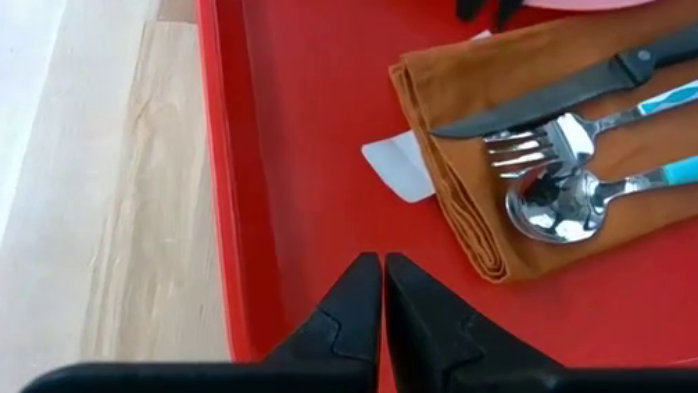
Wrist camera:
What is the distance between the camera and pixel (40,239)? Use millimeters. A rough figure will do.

212

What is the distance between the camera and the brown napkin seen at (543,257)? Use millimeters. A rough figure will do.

207

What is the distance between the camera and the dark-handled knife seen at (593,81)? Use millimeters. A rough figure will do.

234

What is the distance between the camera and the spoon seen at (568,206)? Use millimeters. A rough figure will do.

212

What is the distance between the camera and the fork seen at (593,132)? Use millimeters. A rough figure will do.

228

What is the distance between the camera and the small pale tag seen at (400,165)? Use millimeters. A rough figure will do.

224

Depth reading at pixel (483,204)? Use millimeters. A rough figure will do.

207

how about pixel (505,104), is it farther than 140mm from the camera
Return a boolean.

true

